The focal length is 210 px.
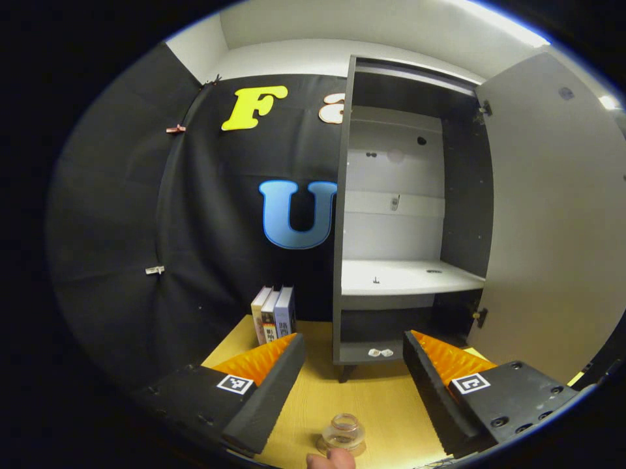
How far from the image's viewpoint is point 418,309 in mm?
593

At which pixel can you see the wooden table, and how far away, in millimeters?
(355, 391), 387 millimeters

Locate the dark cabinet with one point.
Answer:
(345,195)

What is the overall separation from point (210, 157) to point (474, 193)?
100.5 cm

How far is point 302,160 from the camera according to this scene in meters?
0.805

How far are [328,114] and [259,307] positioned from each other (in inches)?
35.22

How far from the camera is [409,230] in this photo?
0.612 m

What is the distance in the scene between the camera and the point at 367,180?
61.0 centimetres

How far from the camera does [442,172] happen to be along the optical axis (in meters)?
0.584

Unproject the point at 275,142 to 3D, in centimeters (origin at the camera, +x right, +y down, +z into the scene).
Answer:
(-17.6, -44.0, 80.2)

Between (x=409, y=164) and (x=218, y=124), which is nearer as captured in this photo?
(x=409, y=164)

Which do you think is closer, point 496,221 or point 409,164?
point 496,221

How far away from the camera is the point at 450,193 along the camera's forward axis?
0.543 metres

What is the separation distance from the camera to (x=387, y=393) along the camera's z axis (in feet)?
1.174

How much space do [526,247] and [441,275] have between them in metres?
0.232

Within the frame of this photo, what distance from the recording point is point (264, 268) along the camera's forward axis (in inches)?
33.07

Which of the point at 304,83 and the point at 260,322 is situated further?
the point at 304,83

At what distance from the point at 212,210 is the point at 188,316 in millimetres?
621

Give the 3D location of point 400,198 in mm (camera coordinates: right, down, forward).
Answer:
(269, -131, 601)

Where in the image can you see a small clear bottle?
[343,430]
